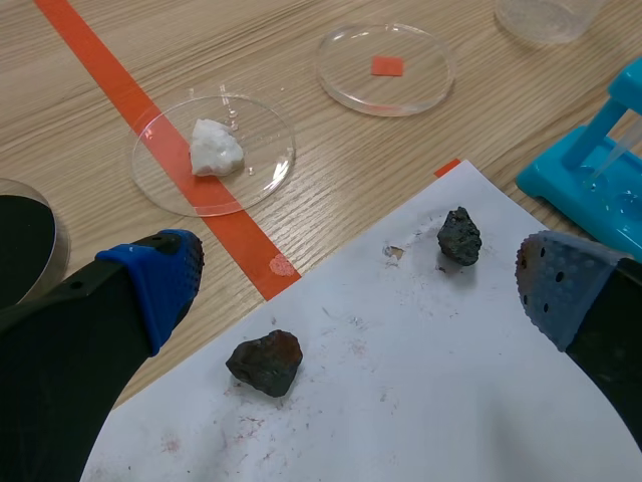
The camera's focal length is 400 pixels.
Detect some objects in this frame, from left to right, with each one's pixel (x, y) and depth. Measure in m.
- clear petri dish: [35, 244]; 0.186 m
- clear petri dish: [161, 166]; 0.217 m
- white rock: [214, 148]; 0.206 m
- orange tape strip: [258, 257]; 0.190 m
- dark rock: [269, 364]; 0.148 m
- clear petri dish: [345, 56]; 0.268 m
- white paper sheet: [417, 366]; 0.166 m
- dark rock: [458, 239]; 0.179 m
- blue plastic stand: [610, 209]; 0.190 m

